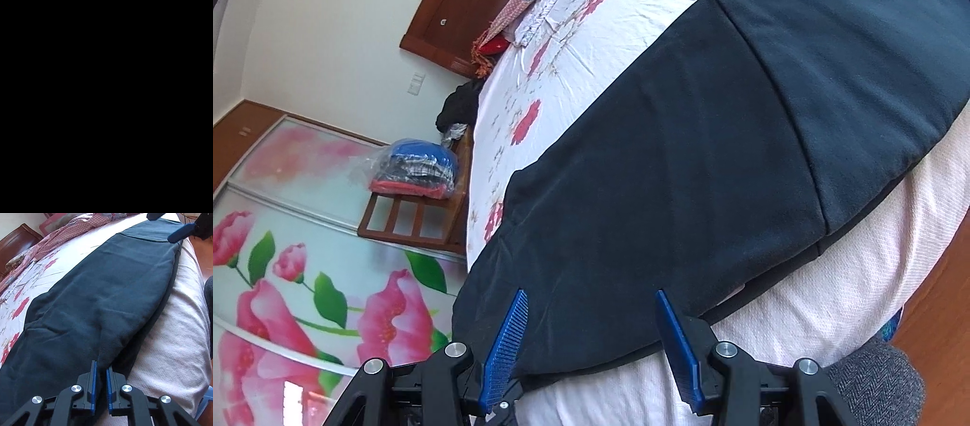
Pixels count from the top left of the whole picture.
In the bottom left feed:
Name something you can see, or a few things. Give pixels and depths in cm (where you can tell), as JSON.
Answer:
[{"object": "floral white sheet", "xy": [22, 294], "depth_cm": 58.0}, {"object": "checked quilt", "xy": [83, 222]}, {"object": "pale pink cover", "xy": [178, 339], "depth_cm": 13.8}]

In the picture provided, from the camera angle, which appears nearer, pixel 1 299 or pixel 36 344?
pixel 36 344

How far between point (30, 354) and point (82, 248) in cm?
51.5

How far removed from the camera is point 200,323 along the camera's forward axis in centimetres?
13.6

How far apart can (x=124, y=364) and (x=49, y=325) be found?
151mm

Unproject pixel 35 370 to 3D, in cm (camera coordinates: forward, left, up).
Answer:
(16.5, 11.1, -7.7)

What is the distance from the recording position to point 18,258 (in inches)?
44.91

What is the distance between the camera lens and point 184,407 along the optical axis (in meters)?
0.088

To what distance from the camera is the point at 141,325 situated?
0.154 m

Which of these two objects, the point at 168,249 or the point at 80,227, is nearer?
the point at 168,249

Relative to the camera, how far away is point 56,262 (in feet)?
1.927

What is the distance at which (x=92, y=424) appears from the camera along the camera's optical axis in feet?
0.362

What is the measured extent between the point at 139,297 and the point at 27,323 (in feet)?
0.786

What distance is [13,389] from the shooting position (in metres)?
0.153

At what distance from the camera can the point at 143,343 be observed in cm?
15.5

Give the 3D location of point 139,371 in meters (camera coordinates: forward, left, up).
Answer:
(0.136, -0.039, -0.059)

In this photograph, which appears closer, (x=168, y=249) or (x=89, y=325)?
(x=89, y=325)

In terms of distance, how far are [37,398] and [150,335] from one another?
0.145 m
